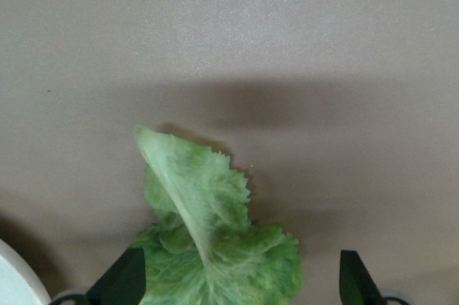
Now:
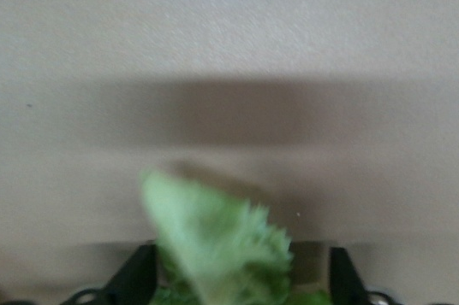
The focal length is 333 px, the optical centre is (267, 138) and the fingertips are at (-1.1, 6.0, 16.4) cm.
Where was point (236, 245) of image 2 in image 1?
[206, 180]
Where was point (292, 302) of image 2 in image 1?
[254, 231]
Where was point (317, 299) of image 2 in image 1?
[272, 228]
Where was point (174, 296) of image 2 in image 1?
[163, 228]
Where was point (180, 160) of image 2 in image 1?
[165, 123]
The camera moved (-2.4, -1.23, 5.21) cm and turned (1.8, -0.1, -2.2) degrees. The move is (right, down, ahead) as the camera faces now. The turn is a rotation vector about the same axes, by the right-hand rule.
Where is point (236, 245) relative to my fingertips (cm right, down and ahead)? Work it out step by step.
In image 1: (206, 180)
Lens distortion: small
With the camera's turn undone = (206, 180) rotated by (-1.8, 0.1, 2.2) degrees = (205, 188)
Parallax in y = 188 - 245 = -57 px
Pixels from centre = 188 - 138 = 50 px
Depth = (focal length * move down - pixels from centre * move ahead) / parallax = (333 * (-1.23) - 50 * 5.21) / (-57) = (-409.59 - 260.5) / (-57) = -670.09 / (-57) = 11.8 cm
Right of the camera = (x - centre x) * depth / focal length = (236 - 267) * 11.8 / 333 = -1.1 cm
Down from the camera = (y - centre y) * depth / focal length = (245 - 138) * 11.8 / 333 = 3.8 cm
From the fingertips = (right, down, depth) - fingertips = (-1.1, 3.8, 11.8) - (-1.1, 6.0, 16.4) = (0.0, -2.2, -4.6) cm
Between the fingers? no
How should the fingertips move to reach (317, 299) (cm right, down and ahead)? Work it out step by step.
In image 1: (272, 228)
Lens distortion: small
With the camera's turn undone = (272, 228) rotated by (-1.8, 0.1, 2.2) degrees = (269, 239)
Parallax in y = 239 - 299 = -60 px
Pixels from centre = 239 - 138 = 101 px
Depth = (focal length * move down - pixels from centre * move ahead) / parallax = (333 * (-1.23) - 101 * 5.21) / (-60) = (-409.59 - 526.21) / (-60) = -935.8 / (-60) = 15.6 cm
Right of the camera ~ 2.3 cm
Down from the camera ~ 7.7 cm
From the fingertips = (right, down, depth) - fingertips = (2.3, 7.7, 15.6) - (-1.1, 6.0, 16.4) = (3.4, 1.7, -0.8) cm
Between the fingers? maybe
